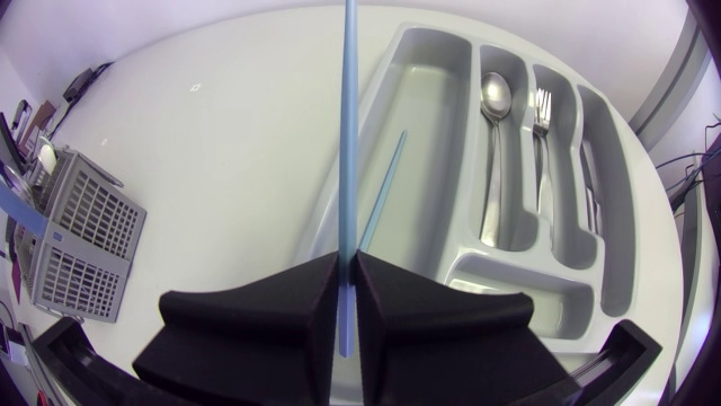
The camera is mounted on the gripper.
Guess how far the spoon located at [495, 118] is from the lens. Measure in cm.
23.4 cm.

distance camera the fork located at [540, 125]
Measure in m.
The fork located at [540, 125] sits about 0.224 m away.

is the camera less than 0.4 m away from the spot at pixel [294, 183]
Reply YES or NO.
YES

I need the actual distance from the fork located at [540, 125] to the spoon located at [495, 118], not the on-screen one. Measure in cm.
Estimated: 6.1 cm.

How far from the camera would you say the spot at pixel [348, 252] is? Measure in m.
I'd estimate 0.100 m.

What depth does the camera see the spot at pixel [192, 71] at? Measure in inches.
I'd estimate 13.9 in.

